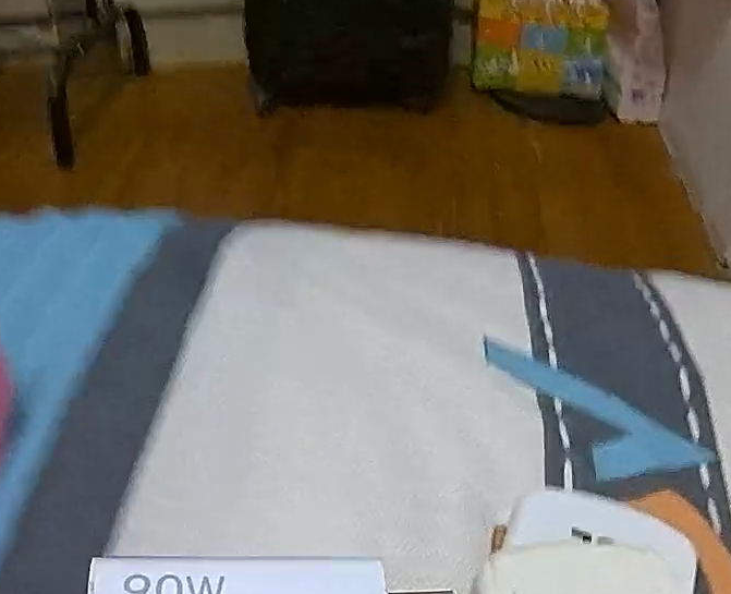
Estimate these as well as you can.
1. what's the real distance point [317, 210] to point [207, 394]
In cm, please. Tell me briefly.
The vector from point [317, 210] to point [207, 394] has a length of 95.3 centimetres.
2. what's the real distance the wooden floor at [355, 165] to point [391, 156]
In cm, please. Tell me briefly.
The vector from the wooden floor at [355, 165] to point [391, 156] has a length of 7.2 centimetres.
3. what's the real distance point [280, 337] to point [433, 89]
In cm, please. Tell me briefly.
The vector from point [280, 337] to point [433, 89] has a length of 124.9 centimetres.
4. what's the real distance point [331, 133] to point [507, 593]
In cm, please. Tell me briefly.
The vector from point [331, 133] to point [507, 593] has a length of 129.0 centimetres.
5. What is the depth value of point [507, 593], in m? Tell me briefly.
Point [507, 593] appears at a camera distance of 0.174 metres.
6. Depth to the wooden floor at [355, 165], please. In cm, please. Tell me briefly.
The camera is separated from the wooden floor at [355, 165] by 132.7 centimetres.
